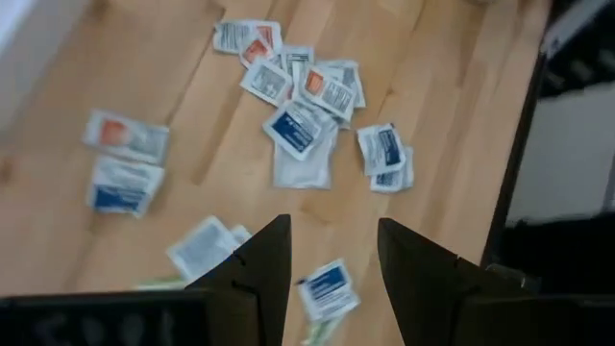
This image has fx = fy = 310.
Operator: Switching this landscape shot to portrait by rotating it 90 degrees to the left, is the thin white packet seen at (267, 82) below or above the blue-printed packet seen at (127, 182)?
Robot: above
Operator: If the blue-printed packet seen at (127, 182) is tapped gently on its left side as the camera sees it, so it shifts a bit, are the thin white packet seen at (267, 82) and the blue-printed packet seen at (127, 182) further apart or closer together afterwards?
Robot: closer together
